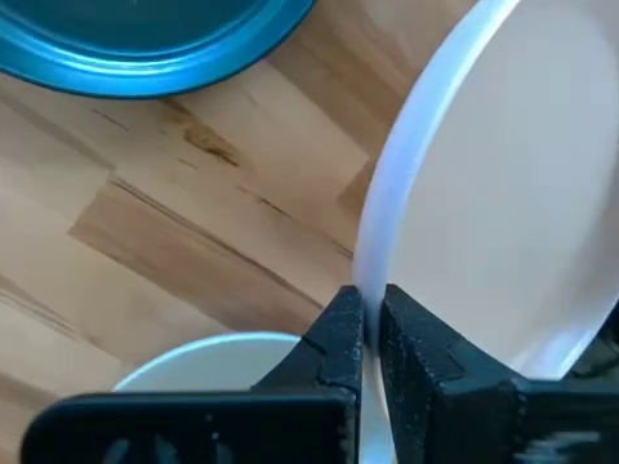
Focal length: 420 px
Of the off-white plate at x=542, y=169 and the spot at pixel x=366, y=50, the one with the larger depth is the spot at pixel x=366, y=50.
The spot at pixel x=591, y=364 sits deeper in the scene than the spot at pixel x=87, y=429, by 0.252 meters.
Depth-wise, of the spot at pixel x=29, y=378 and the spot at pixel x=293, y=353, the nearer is the spot at pixel x=293, y=353.
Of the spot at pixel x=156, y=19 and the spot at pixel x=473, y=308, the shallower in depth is the spot at pixel x=473, y=308.
